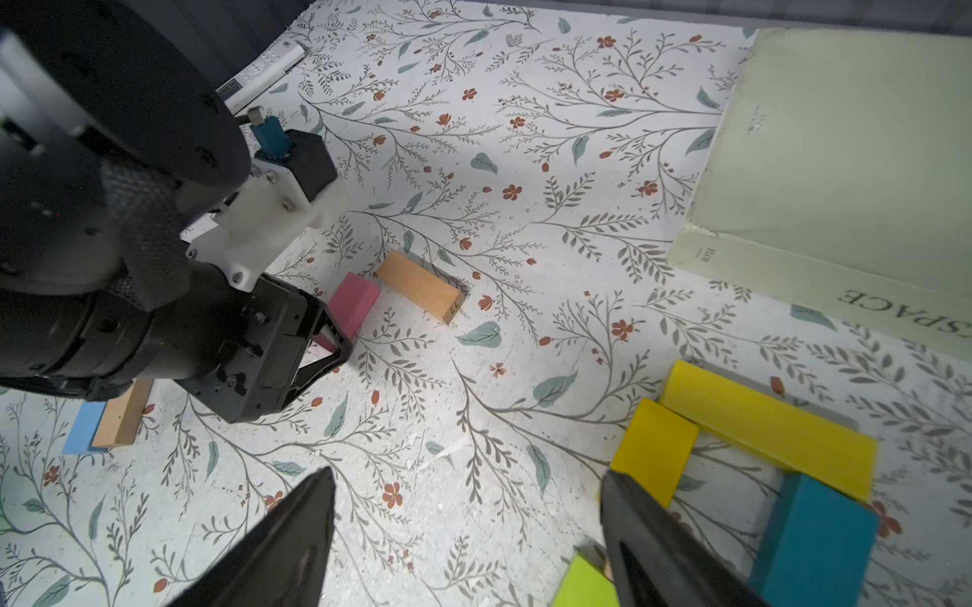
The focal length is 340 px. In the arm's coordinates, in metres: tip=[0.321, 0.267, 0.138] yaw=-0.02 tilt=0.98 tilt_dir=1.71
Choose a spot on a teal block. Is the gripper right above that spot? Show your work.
Teal block: at (813, 547)
Where the gripper would land: (519, 496)
Error right in the image ≈ 0.133 m
Error up in the image ≈ -0.018 m
Image right, in the arm's axes = (cos(yaw), sin(yaw)) = (cos(-0.02), sin(-0.02)) = (1.000, -0.020)
Image up, in the arm's axes = (-sin(yaw), cos(yaw)) = (0.020, 1.000)
Move = error right · image right + error up · image up = 0.133 · (1.000, -0.020) + (-0.018) · (0.020, 1.000) = (0.133, -0.021) m
New position = tip + move = (0.321, 0.267) + (0.133, -0.021) = (0.454, 0.246) m
Length of the move = √(0.133² + (-0.021)²) = 0.135 m
Lined up (within 0.02 m)? 0.135 ≥ 0.02, so no
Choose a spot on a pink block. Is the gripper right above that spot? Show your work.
Pink block: at (353, 305)
Where the gripper would land: (519, 496)
Error right in the image ≈ -0.125 m
Error up in the image ≈ 0.125 m
Image right, in the arm's axes = (cos(yaw), sin(yaw)) = (cos(-0.02), sin(-0.02)) = (1.000, -0.020)
Image up, in the arm's axes = (-sin(yaw), cos(yaw)) = (0.020, 1.000)
Move = error right · image right + error up · image up = -0.125 · (1.000, -0.020) + 0.125 · (0.020, 1.000) = (-0.122, 0.128) m
New position = tip + move = (0.321, 0.267) + (-0.122, 0.128) = (0.199, 0.395) m
Length of the move = √((-0.122)² + 0.128²) = 0.177 m
Lined up (within 0.02 m)? 0.177 ≥ 0.02, so no
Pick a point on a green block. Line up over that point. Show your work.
Green block: at (583, 586)
Where the gripper would land: (519, 496)
Error right in the image ≈ 0.030 m
Error up in the image ≈ -0.037 m
Image right, in the arm's axes = (cos(yaw), sin(yaw)) = (cos(-0.02), sin(-0.02)) = (1.000, -0.020)
Image up, in the arm's axes = (-sin(yaw), cos(yaw)) = (0.020, 1.000)
Move = error right · image right + error up · image up = 0.030 · (1.000, -0.020) + (-0.037) · (0.020, 1.000) = (0.029, -0.038) m
New position = tip + move = (0.321, 0.267) + (0.029, -0.038) = (0.350, 0.229) m
Length of the move = √(0.029² + (-0.038)²) = 0.048 m
Lined up to begin with (within 0.02 m)? 0.048 ≥ 0.02, so no
